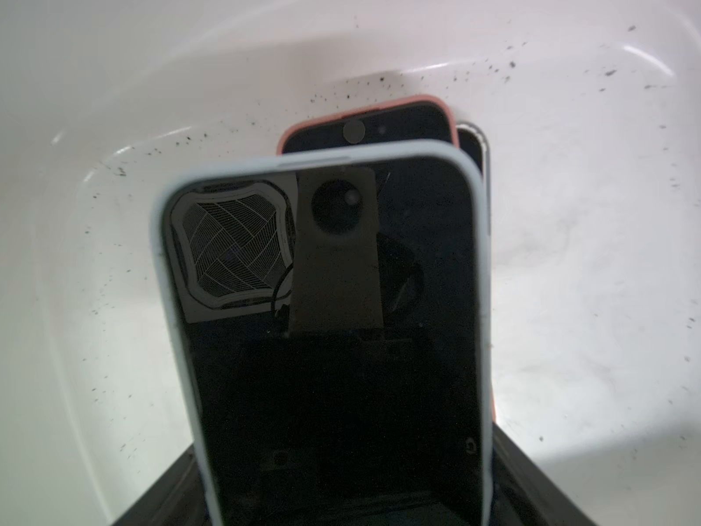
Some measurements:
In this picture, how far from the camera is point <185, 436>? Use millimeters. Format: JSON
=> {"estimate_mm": 152}
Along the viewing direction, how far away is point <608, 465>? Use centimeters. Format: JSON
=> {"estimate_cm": 16.2}
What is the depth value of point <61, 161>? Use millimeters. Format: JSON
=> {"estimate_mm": 126}
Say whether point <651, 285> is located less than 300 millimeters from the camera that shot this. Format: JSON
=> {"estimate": true}
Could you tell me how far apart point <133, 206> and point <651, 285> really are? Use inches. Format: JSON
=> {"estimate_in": 10.1}
